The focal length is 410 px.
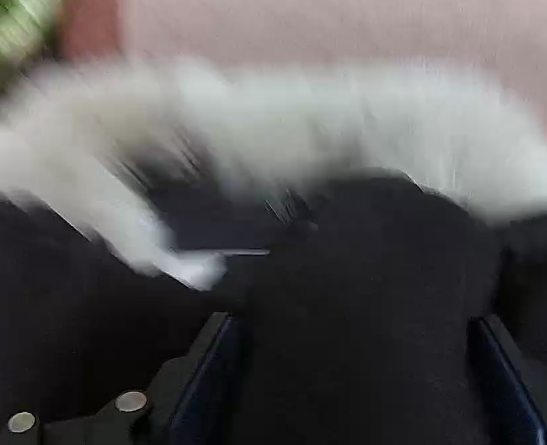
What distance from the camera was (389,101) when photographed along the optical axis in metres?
0.169

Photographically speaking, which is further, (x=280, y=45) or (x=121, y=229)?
(x=280, y=45)

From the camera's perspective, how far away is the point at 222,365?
96mm

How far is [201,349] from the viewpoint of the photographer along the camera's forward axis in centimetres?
9.4

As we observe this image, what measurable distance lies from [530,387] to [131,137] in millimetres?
194

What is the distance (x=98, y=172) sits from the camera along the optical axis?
0.189m

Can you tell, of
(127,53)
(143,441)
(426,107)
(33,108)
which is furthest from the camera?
(127,53)

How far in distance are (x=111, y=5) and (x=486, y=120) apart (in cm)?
31.0

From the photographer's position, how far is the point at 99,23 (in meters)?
0.306

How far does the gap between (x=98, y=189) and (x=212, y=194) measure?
57 mm

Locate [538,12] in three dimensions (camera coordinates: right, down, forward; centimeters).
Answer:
(22.0, -18.5, 26.5)

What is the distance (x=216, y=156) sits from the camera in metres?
0.193

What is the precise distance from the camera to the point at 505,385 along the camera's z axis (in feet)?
0.238

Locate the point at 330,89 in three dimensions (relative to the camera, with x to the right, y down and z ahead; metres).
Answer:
(0.025, -0.061, 0.178)

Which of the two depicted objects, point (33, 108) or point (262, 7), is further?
point (262, 7)

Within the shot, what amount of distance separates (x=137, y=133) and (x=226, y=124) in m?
0.046

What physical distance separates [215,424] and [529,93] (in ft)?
1.189

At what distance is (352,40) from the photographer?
286 millimetres

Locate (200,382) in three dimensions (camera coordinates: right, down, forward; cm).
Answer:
(-1.7, 3.5, 8.5)

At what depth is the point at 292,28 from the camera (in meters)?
0.288

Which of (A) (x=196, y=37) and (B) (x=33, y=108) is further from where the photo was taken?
(A) (x=196, y=37)

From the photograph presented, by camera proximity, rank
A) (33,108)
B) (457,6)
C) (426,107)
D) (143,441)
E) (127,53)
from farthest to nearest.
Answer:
(127,53) → (457,6) → (33,108) → (426,107) → (143,441)

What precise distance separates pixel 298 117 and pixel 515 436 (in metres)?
0.154
